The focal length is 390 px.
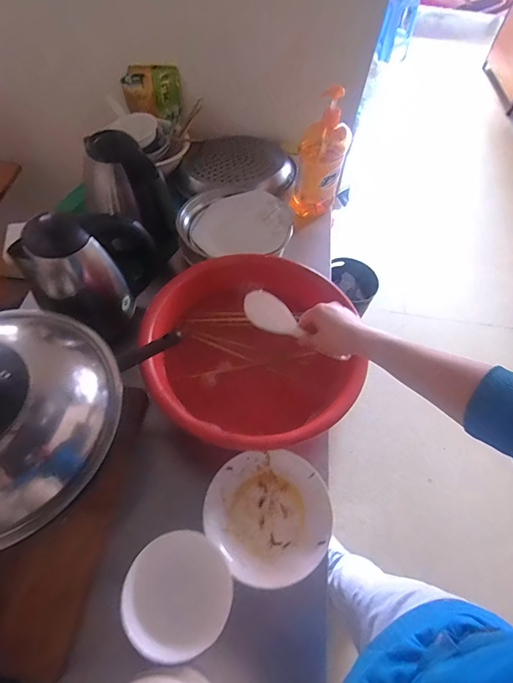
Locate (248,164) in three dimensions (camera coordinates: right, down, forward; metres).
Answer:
(-0.019, -0.417, 0.924)

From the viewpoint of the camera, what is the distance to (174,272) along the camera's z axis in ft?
2.768

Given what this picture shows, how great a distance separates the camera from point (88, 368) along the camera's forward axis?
0.546 m

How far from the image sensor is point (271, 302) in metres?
0.556

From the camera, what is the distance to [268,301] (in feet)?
1.827

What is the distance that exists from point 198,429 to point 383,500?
1006 millimetres

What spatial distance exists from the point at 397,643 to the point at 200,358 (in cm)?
44.3

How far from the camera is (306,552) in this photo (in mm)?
532

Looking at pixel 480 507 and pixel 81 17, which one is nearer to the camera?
pixel 81 17

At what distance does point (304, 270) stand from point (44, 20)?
85.5 centimetres

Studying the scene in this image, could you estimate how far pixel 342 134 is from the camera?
0.813 metres

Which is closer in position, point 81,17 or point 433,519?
point 81,17

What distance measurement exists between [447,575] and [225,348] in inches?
42.21

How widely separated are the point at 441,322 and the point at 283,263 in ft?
4.343

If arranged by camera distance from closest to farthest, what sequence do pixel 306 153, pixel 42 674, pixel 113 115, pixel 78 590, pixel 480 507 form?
1. pixel 42 674
2. pixel 78 590
3. pixel 306 153
4. pixel 113 115
5. pixel 480 507

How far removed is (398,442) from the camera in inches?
57.07

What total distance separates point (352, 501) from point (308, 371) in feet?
2.677

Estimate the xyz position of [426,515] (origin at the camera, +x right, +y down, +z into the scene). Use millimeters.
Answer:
(550, 564, 1269)

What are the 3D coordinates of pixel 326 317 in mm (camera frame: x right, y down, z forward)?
(90, -31, 509)

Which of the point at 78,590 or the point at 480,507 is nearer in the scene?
the point at 78,590

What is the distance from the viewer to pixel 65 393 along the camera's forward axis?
53.2cm

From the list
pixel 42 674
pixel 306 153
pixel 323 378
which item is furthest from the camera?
pixel 306 153

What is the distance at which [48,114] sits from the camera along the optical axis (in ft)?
3.457
